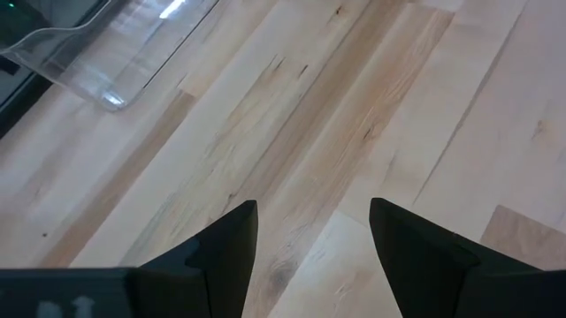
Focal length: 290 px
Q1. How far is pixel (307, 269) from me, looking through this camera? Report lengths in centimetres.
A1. 19.8 cm

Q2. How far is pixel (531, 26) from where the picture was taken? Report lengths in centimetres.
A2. 22.3 cm

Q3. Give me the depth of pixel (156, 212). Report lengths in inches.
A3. 9.8 in

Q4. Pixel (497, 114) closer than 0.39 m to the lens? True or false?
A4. true

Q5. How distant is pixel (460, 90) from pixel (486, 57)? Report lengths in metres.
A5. 0.036 m

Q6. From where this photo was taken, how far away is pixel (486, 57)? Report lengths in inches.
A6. 8.8 in

